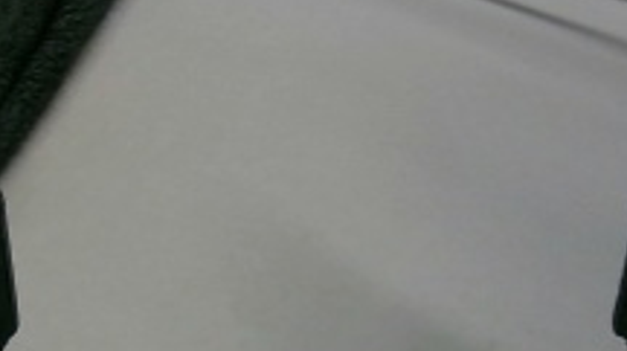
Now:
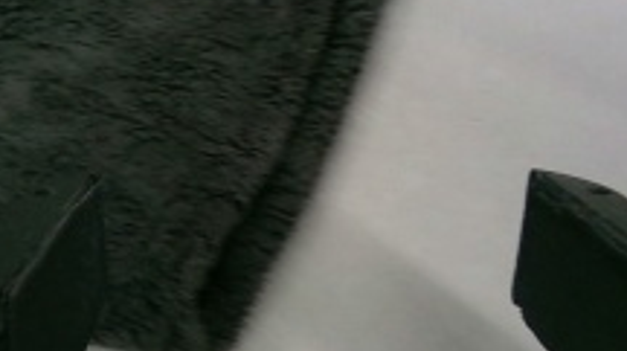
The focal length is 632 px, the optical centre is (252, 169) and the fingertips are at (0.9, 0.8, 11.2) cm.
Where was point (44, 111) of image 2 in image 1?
out of view
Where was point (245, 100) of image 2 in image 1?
out of view
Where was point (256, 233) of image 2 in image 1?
out of view
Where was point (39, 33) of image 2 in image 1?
out of view
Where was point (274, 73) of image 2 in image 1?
out of view
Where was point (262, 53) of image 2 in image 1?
out of view
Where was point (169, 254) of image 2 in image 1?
out of view
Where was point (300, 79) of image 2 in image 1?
[9, 60]
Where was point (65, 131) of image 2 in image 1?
out of view
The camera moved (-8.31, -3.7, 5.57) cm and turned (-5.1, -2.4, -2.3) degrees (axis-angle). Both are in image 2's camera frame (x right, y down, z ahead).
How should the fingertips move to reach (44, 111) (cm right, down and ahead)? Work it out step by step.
Match in image 1: out of view, so can't triangulate
Depth ≈ 16.9 cm
Right of the camera = (x - centre x) * depth / focal length = (44 - 252) * 16.9 / 632 = -5.6 cm
Down from the camera = (y - centre y) * depth / focal length = (111 - 169) * 16.9 / 632 = -1.6 cm
From the fingertips = (right, down, depth) - fingertips = (-5.6, -1.6, 16.9) - (0.9, 0.8, 11.2) = (-6.5, -2.4, 5.7) cm
Between the fingers? no
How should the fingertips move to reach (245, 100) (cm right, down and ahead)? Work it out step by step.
Match in image 1: out of view, so can't triangulate
Depth ≈ 15.9 cm
Right of the camera = (x - centre x) * depth / focal length = (245 - 252) * 15.9 / 632 = -0.2 cm
Down from the camera = (y - centre y) * depth / focal length = (100 - 169) * 15.9 / 632 = -1.7 cm
From the fingertips = (right, down, depth) - fingertips = (-0.2, -1.7, 15.9) - (0.9, 0.8, 11.2) = (-1.1, -2.5, 4.7) cm
Between the fingers? no
